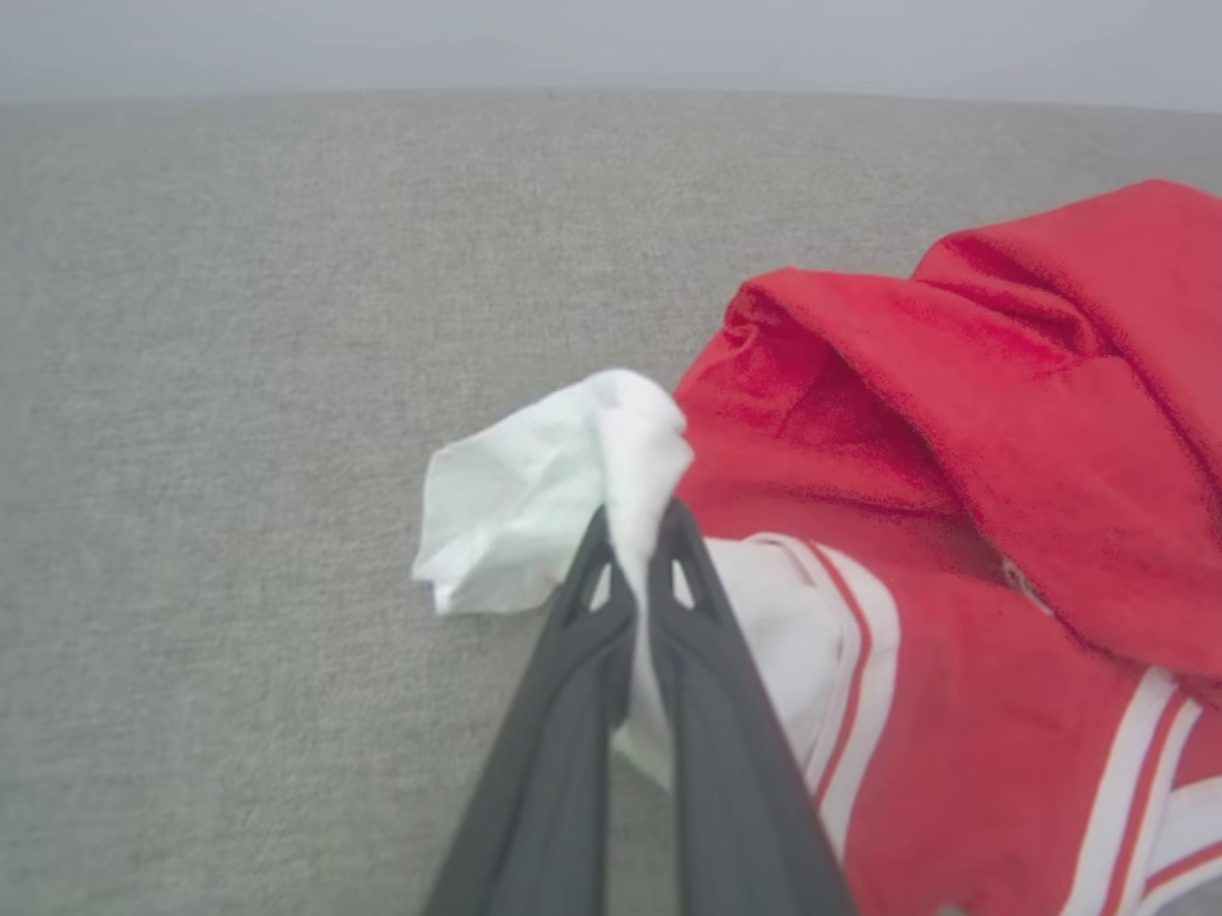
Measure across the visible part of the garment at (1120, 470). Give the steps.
True size ~ 19.5 cm
Endpoints: (1057, 210), (1219, 872)
Size in pixels = sqrt((1219 - 1057)**2 + (872 - 210)**2) = 682 px
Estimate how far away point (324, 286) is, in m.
0.243
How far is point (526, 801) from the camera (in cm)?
6.2
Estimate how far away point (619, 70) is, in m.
0.493
